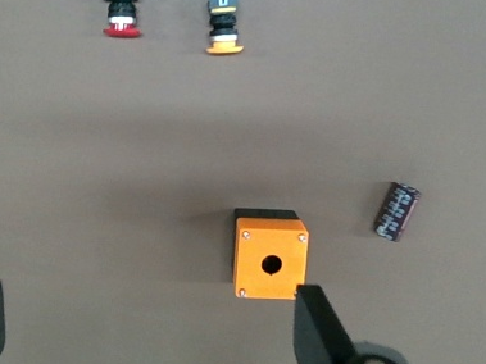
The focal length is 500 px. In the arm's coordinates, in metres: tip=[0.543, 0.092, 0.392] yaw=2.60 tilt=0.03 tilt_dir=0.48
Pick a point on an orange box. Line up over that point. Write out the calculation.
Orange box: pixel (271, 255)
Going straight down, the gripper lands at: (178, 119)
Offset right in the picture: about 0.096 m
Offset up in the picture: about -0.137 m
Picture right, in the arm's axes = (cos(yaw), sin(yaw)) = (cos(2.60), sin(2.60)) = (-0.857, 0.516)
Picture up, in the arm's axes = (-sin(yaw), cos(yaw)) = (-0.516, -0.857)
Move = offset right * picture right + offset up * picture up = 0.096 * (-0.857, 0.516) + (-0.137) * (-0.516, -0.857) = (-0.012, 0.167) m
Target = tip + move = (0.543, 0.092) + (-0.012, 0.167) = (0.531, 0.259) m
Length of the move = sqrt((-0.012)^2 + 0.167^2) = 0.167 m
Lined up before the move (within 0.02 m)? 0.167 >= 0.02, so no
